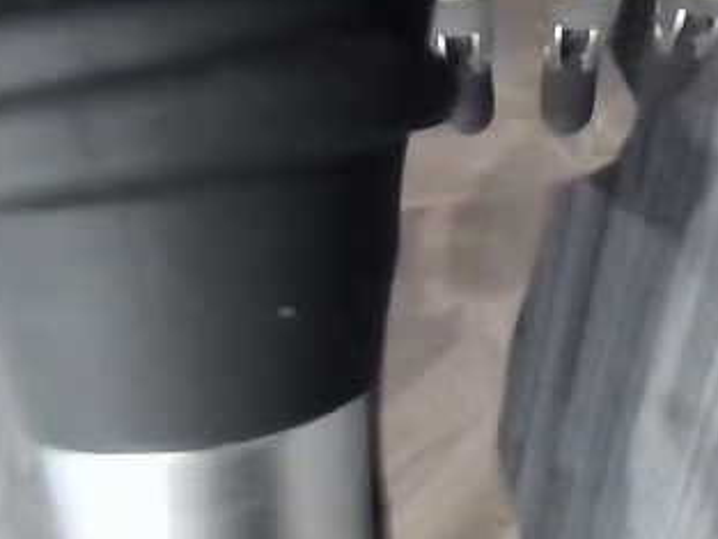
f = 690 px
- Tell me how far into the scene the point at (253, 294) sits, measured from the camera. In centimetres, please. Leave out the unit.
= 6.5
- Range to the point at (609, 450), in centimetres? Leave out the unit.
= 65.0
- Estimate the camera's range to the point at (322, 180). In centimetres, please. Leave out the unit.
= 6.4
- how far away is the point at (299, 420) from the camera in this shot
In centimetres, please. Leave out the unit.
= 6.7
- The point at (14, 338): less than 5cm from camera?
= no
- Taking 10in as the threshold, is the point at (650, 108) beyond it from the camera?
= yes
